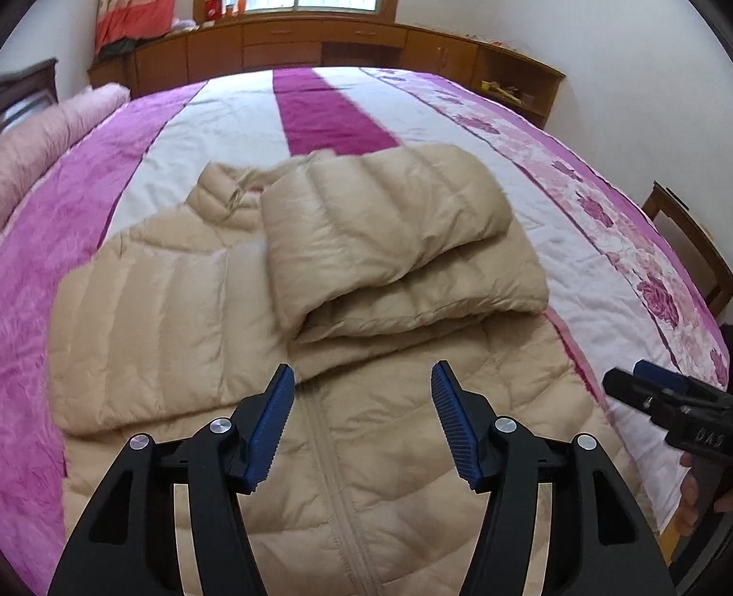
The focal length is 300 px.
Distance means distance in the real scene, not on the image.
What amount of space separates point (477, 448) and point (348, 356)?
0.12m

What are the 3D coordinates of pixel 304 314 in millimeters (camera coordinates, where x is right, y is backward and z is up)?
(-35, -164, -9)

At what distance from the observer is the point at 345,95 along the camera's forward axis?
0.66 m

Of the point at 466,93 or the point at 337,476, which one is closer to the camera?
the point at 337,476

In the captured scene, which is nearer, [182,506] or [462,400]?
[462,400]

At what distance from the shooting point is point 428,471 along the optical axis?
147 mm

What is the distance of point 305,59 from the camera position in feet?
4.82

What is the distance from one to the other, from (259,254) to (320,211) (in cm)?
7.7

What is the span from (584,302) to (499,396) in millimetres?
192

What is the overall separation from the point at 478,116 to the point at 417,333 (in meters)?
0.77

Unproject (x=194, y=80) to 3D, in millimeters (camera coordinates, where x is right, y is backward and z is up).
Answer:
(-1127, -1276, 1430)

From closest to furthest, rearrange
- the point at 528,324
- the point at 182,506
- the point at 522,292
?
the point at 182,506 → the point at 522,292 → the point at 528,324

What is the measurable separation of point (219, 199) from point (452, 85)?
4.191 ft

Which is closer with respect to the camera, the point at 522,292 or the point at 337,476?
the point at 337,476

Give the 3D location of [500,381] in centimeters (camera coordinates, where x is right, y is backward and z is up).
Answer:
(9.5, -18.8, -6.0)

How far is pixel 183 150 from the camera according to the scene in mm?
398

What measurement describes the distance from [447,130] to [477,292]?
49.8cm

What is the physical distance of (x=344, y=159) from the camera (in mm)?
216

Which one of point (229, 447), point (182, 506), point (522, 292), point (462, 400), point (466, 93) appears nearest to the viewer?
point (229, 447)

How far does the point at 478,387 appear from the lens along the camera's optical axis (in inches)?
7.28

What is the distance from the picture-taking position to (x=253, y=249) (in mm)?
237

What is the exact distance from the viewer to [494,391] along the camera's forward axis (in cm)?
18.3

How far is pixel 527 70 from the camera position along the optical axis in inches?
55.17
